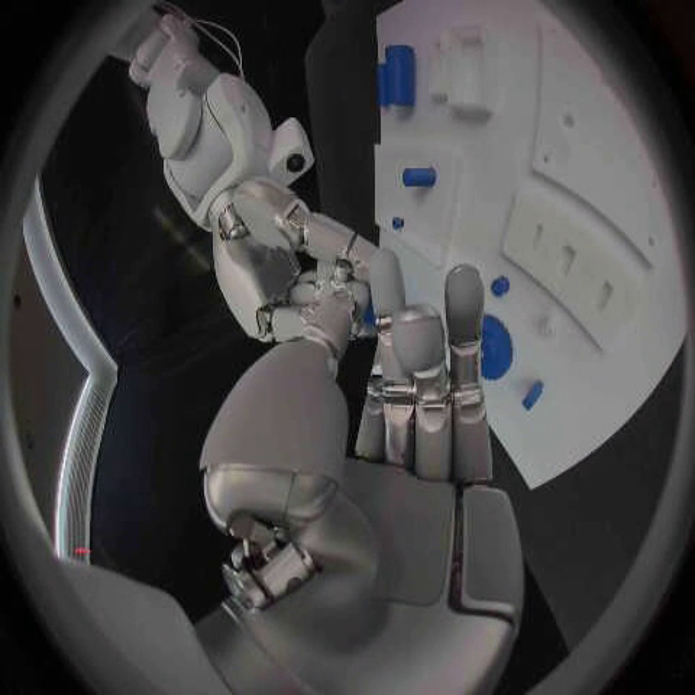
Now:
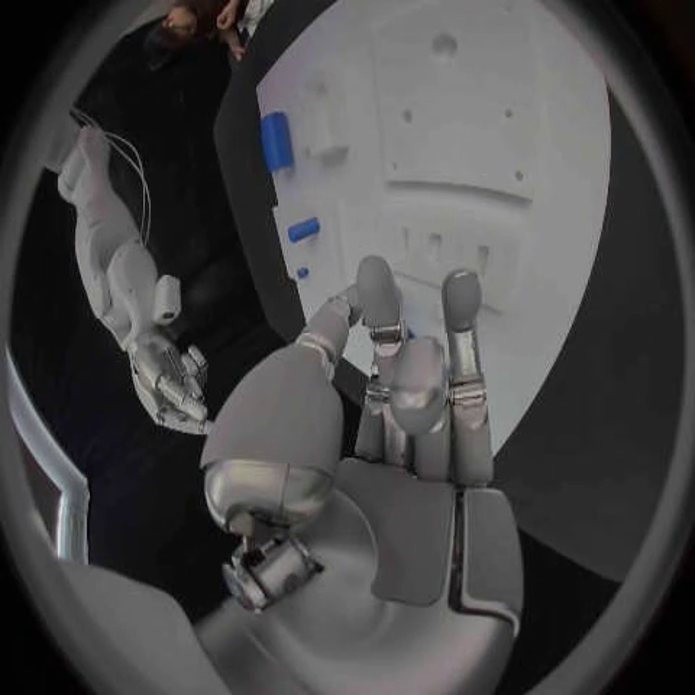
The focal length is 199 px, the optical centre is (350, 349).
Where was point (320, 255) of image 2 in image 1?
[426, 212]
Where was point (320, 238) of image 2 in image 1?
[432, 193]
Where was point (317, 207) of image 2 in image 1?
[436, 160]
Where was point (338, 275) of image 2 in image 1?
[443, 240]
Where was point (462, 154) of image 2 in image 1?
[613, 188]
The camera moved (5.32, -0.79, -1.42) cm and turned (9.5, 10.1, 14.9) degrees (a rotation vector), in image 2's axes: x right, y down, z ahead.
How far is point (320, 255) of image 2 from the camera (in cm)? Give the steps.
Match in image 1: (426, 212)
Lens distortion: too large to triangulate
Estimated depth ≈ 22.5 cm
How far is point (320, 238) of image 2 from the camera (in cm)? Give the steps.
Match in image 1: (432, 193)
Lens distortion: too large to triangulate
Estimated depth ≈ 21.3 cm
